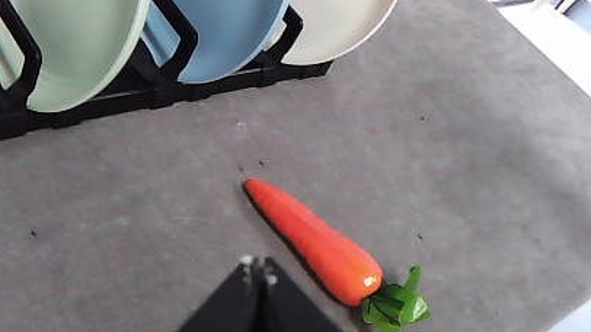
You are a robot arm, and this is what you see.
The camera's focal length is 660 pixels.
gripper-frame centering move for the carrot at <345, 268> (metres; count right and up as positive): (0.068, -0.196)
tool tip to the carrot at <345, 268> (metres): 0.391
